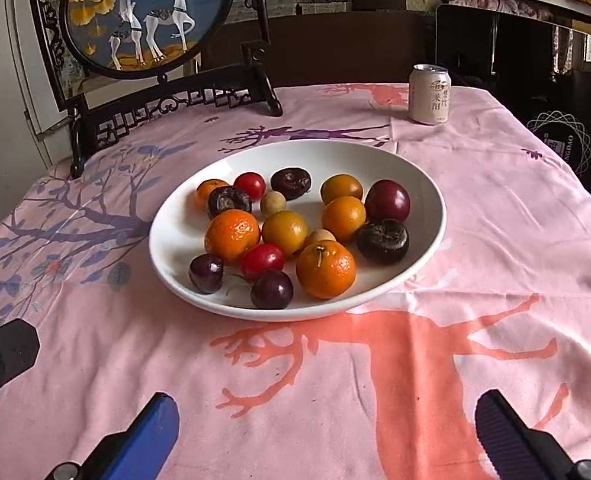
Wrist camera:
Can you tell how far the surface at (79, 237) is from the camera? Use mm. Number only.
393
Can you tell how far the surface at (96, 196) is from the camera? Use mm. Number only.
479
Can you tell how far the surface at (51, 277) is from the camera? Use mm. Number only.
336
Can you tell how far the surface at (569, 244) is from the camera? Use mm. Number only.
269
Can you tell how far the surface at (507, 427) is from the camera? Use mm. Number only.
77
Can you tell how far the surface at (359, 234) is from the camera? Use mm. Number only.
281
